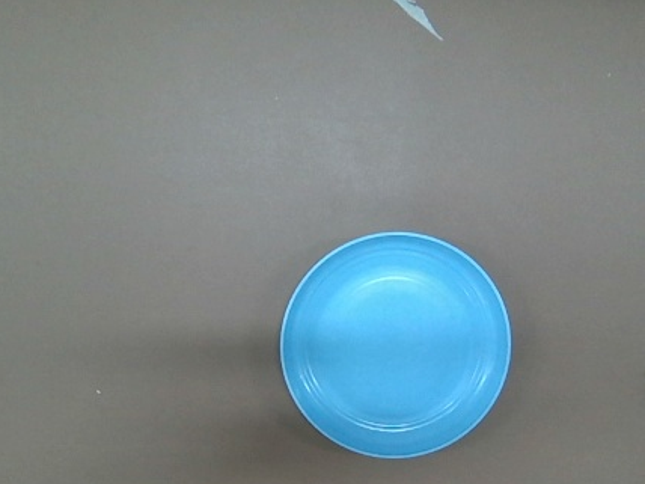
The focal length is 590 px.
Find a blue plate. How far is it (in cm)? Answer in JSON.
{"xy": [397, 341], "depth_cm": 51.9}
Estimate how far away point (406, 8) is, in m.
0.486
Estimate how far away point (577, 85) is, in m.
0.498
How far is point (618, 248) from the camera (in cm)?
51.9
